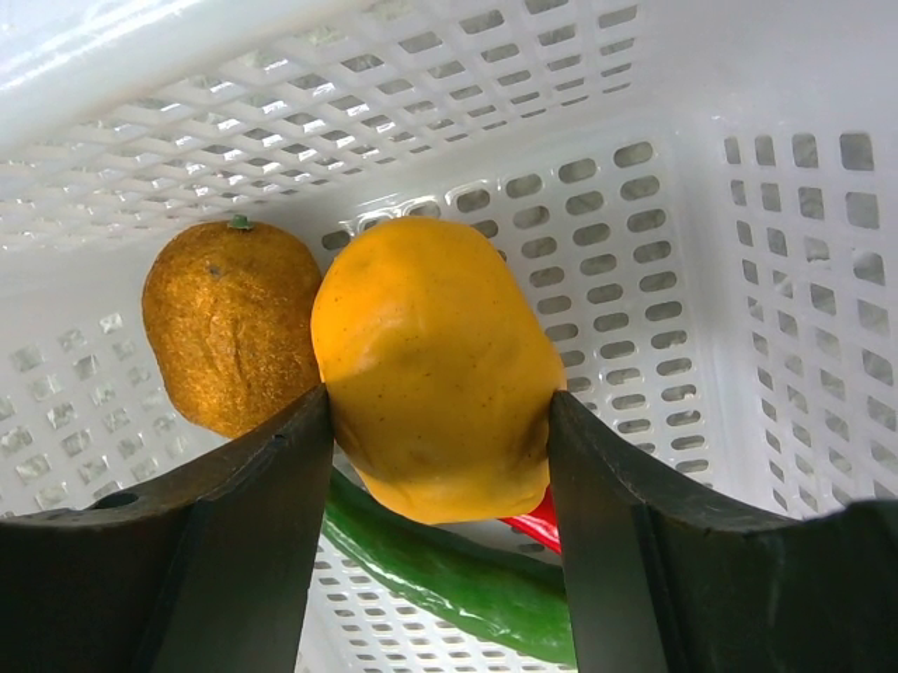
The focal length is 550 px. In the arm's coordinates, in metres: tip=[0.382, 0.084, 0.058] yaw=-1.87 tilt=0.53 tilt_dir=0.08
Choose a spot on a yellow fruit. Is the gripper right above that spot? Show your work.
Yellow fruit: pixel (437, 365)
Where the gripper would land: (440, 402)
Gap right in the image ≈ 0.004 m
Gap up in the image ≈ 0.019 m
Image right, in the arm's axes = (cos(yaw), sin(yaw)) = (cos(-1.87), sin(-1.87)) = (-0.295, -0.956)
Image up, in the arm's axes = (-sin(yaw), cos(yaw)) = (0.956, -0.295)
Move = gap right * image right + gap up * image up = 0.004 * (-0.295, -0.956) + 0.019 * (0.956, -0.295) = (0.017, -0.009) m
New position = tip + move = (0.382, 0.084) + (0.017, -0.009) = (0.399, 0.075) m
Length of the move = sqrt(0.017^2 + (-0.009)^2) = 0.019 m
Lined up (within 0.02 m)? 0.019 < 0.02, so yes
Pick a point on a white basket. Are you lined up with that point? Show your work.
White basket: pixel (674, 211)
Where the gripper would land: (440, 402)
Gap right in the image ≈ 0.058 m
Gap up in the image ≈ 0.046 m
Image right, in the arm's axes = (cos(yaw), sin(yaw)) = (cos(-1.87), sin(-1.87)) = (-0.295, -0.956)
Image up, in the arm's axes = (-sin(yaw), cos(yaw)) = (0.956, -0.295)
Move = gap right * image right + gap up * image up = 0.058 * (-0.295, -0.956) + 0.046 * (0.956, -0.295) = (0.027, -0.069) m
New position = tip + move = (0.382, 0.084) + (0.027, -0.069) = (0.409, 0.015) m
Length of the move = sqrt(0.027^2 + (-0.069)^2) = 0.074 m
Lined up (within 0.02 m)? 0.074 >= 0.02, so no
